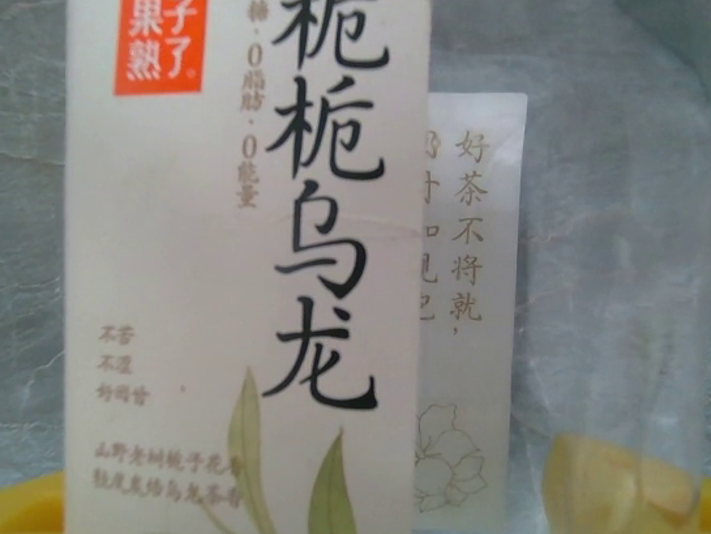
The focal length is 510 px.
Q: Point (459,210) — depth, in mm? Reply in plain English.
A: Relative to the camera, point (459,210) sits at a depth of 129 millimetres.
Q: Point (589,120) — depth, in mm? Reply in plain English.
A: Relative to the camera, point (589,120) sits at a depth of 133 millimetres.
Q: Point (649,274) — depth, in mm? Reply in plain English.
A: Relative to the camera, point (649,274) sits at a depth of 131 millimetres.
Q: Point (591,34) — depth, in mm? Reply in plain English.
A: Relative to the camera, point (591,34) sits at a depth of 133 millimetres.
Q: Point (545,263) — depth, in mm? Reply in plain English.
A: Relative to the camera, point (545,263) sits at a depth of 131 millimetres.
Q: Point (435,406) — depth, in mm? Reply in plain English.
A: Relative to the camera, point (435,406) sits at a depth of 122 millimetres.
